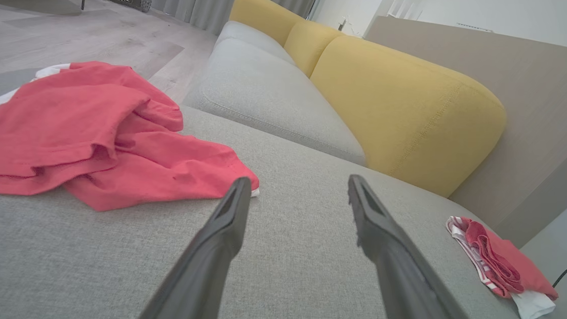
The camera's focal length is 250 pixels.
Prompt: From this vantage point, how far off is the surface at x=43, y=15 in mm? No need to be exact. Just the number.
Response: 1487

Prompt: Which is closer: the surface at x=310, y=10, the surface at x=436, y=301?
Response: surface at x=436, y=301

Prompt: The surface at x=133, y=298 is how far from the camera in mm? No need to be exact. Just the number.
Response: 170

Prompt: Tell me the distance from the viewpoint to the surface at x=380, y=10. Use mm. No need to be exact. Just the number.
Response: 1743

Prompt: The surface at x=80, y=149 is how far from the camera in mm? No need to be exact. Just the number.
Response: 207

